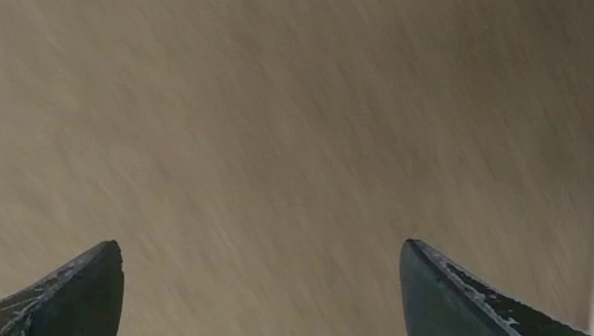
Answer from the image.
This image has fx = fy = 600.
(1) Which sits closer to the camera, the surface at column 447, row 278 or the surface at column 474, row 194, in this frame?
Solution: surface at column 447, row 278
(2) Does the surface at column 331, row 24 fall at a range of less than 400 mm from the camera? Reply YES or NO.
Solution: YES
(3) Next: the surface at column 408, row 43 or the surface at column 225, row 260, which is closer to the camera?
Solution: surface at column 408, row 43
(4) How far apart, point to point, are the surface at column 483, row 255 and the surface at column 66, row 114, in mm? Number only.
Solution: 200
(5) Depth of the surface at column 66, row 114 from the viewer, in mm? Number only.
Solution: 281
